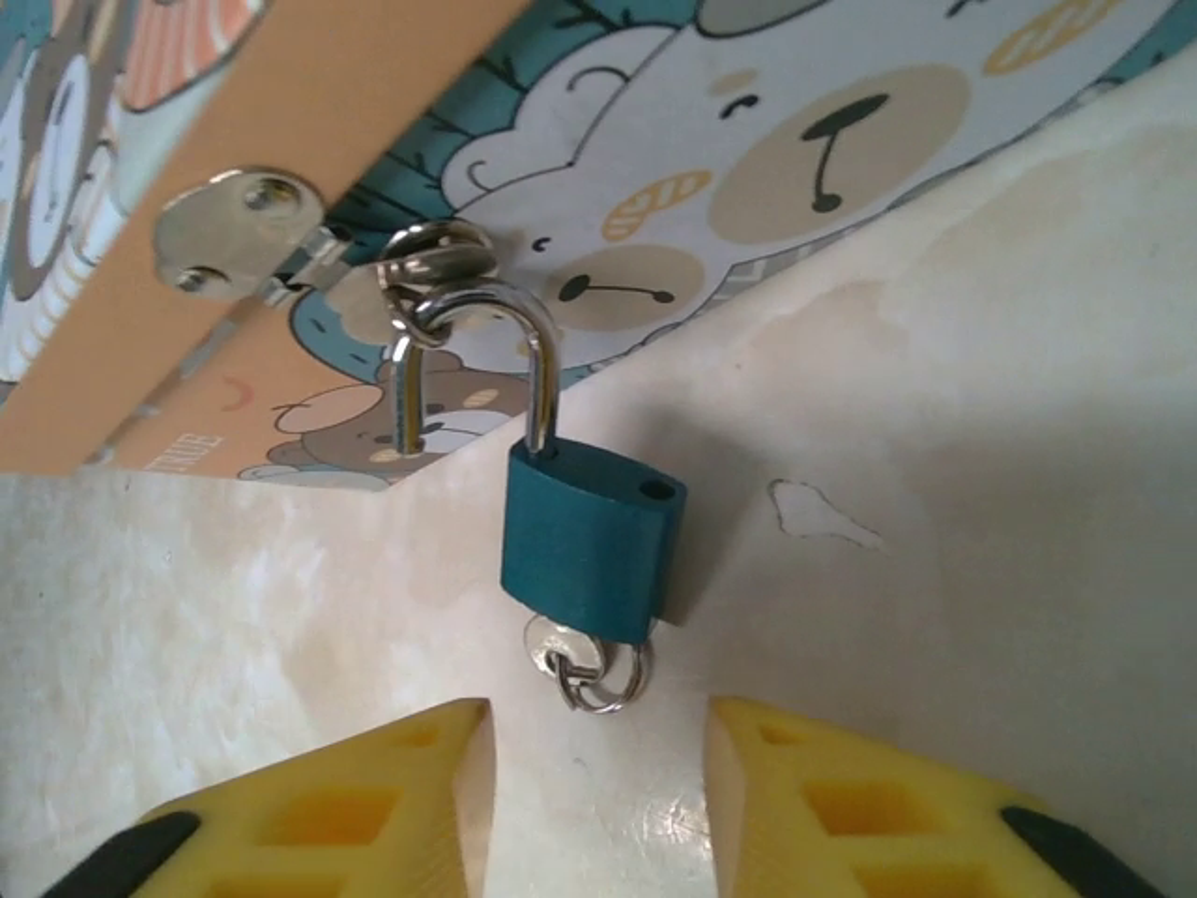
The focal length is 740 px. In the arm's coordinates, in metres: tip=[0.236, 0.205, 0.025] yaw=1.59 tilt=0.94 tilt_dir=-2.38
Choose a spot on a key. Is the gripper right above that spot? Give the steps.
Key: at (571, 655)
Going straight down, the gripper lands at: (680, 719)
Gap right in the picture ≈ -0.021 m
Gap up in the picture ≈ 0.008 m
Picture right, in the arm's axes = (cos(yaw), sin(yaw)) = (cos(1.59), sin(1.59)) = (-0.019, 1.000)
Picture up, in the arm's axes = (-sin(yaw), cos(yaw)) = (-1.000, -0.019)
Move = gap right · picture right + gap up · picture up = -0.021 · (-0.019, 1.000) + 0.008 · (-1.000, -0.019) = (-0.008, -0.021) m
Goal = tip + move = (0.236, 0.205) + (-0.008, -0.021) = (0.228, 0.184) m
Length of the move = √((-0.008)² + (-0.021)²) = 0.022 m
Lined up (within 0.02 m)? 0.022 ≥ 0.02, so no
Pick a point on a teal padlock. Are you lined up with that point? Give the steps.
Teal padlock: at (590, 552)
Going straight down, the gripper lands at: (680, 719)
Gap right in the picture ≈ 0.000 m
Gap up in the picture ≈ 0.023 m
Picture right, in the arm's axes = (cos(yaw), sin(yaw)) = (cos(1.59), sin(1.59)) = (-0.019, 1.000)
Picture up, in the arm's axes = (-sin(yaw), cos(yaw)) = (-1.000, -0.019)
Move = gap right · picture right + gap up · picture up = 0.000 · (-0.019, 1.000) + 0.023 · (-1.000, -0.019) = (-0.023, 0.000) m
Goal = tip + move = (0.236, 0.205) + (-0.023, 0.000) = (0.213, 0.205) m
Length of the move = √((-0.023)² + 0.000²) = 0.023 m
Lined up (within 0.02 m)? 0.023 ≥ 0.02, so no
